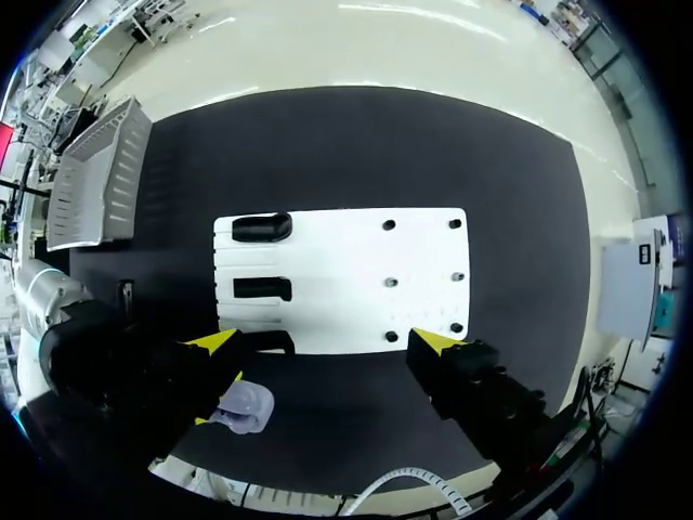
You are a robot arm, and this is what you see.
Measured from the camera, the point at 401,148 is 24.5 cm away.
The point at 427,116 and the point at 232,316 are 34.9 cm apart.
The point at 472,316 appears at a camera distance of 23.3 cm.
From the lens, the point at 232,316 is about 23.7 cm away.
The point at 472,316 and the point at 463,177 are 17.2 cm apart.
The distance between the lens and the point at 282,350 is 23.7 cm.
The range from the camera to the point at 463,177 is 24.1 cm.
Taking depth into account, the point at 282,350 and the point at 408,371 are 14.8 cm apart.
